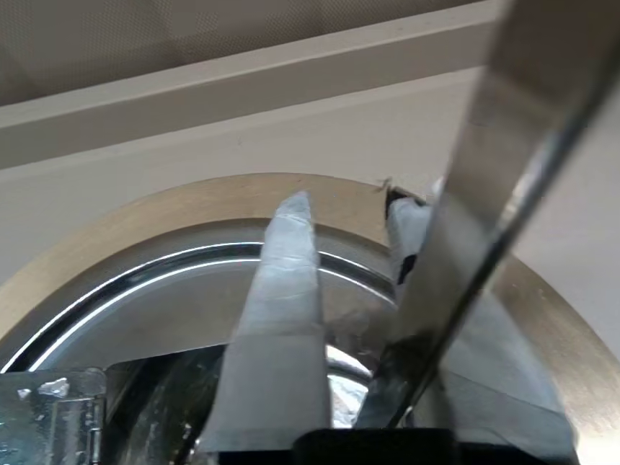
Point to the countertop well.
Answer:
(187, 200)

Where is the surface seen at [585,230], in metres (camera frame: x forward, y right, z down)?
(0.192, 0.115, -0.001)

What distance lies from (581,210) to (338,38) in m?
0.13

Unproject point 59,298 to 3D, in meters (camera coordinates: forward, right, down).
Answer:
(0.200, -0.108, 0.028)

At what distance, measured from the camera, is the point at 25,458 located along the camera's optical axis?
162 millimetres

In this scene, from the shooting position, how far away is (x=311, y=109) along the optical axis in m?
0.24

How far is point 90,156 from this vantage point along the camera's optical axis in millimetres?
239

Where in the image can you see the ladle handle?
(499, 161)

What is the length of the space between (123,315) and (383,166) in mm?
133

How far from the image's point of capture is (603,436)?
15.5 centimetres

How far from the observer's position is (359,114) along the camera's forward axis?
0.23 m

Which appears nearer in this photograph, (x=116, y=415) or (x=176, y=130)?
(x=116, y=415)

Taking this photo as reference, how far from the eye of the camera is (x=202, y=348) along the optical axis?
0.19 metres

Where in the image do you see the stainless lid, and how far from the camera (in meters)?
[174, 304], 0.196 meters

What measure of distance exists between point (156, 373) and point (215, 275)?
0.04 metres

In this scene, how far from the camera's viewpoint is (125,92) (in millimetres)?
217

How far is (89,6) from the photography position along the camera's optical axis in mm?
203

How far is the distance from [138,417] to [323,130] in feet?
0.49
